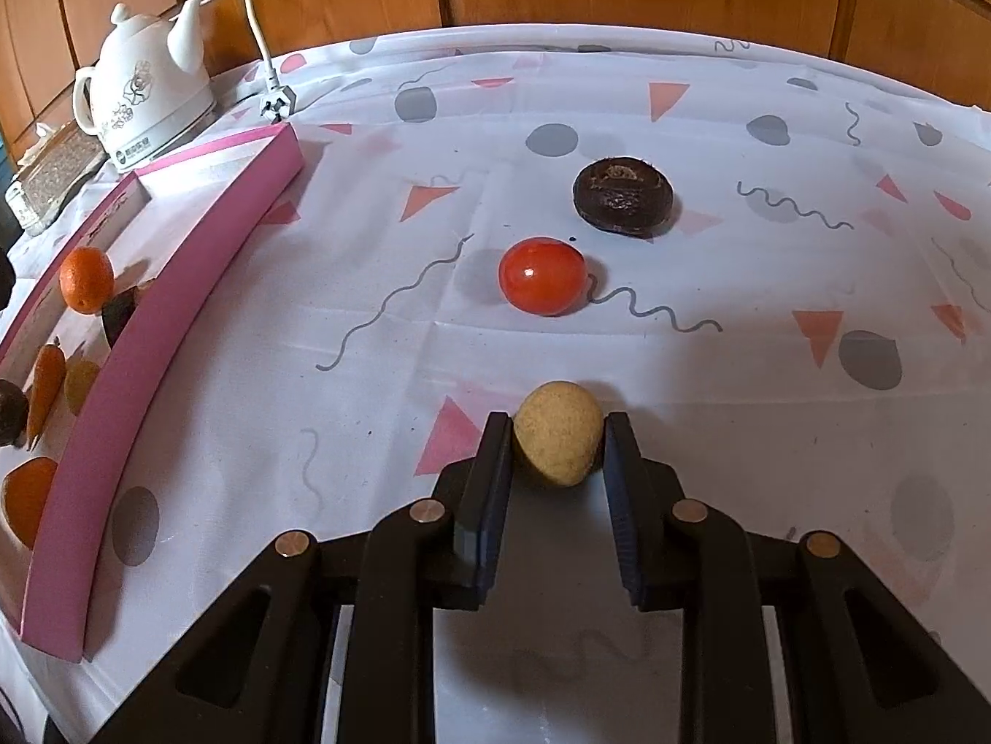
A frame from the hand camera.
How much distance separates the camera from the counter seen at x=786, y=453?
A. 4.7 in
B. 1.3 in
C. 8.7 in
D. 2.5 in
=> A
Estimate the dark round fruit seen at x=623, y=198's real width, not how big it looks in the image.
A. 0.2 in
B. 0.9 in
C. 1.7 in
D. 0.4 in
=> C
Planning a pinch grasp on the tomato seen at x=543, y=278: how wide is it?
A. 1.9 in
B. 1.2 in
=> B
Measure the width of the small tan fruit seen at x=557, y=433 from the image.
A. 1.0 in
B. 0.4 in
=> A
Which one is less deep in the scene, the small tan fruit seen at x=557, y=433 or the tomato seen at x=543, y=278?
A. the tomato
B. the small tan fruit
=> B
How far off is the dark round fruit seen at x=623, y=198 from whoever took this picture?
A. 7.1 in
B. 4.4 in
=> A
